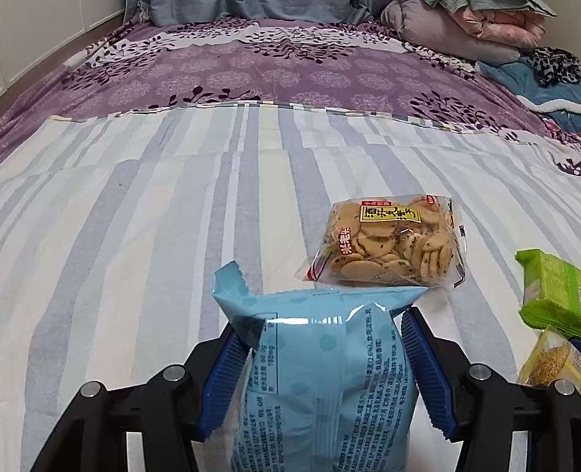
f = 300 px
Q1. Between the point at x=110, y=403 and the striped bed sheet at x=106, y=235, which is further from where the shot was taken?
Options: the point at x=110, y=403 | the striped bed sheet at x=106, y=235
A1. the striped bed sheet at x=106, y=235

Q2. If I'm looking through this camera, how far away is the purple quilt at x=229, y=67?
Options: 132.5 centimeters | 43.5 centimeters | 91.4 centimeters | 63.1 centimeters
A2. 63.1 centimeters

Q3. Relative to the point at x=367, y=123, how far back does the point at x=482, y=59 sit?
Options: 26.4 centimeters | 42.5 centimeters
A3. 42.5 centimeters

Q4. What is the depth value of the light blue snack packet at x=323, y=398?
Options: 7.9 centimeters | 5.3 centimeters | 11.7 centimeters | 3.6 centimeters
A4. 7.9 centimeters

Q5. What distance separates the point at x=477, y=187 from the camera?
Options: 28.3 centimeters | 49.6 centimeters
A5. 28.3 centimeters

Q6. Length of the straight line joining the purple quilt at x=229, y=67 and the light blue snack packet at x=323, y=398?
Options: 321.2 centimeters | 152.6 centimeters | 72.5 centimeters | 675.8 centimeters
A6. 72.5 centimeters

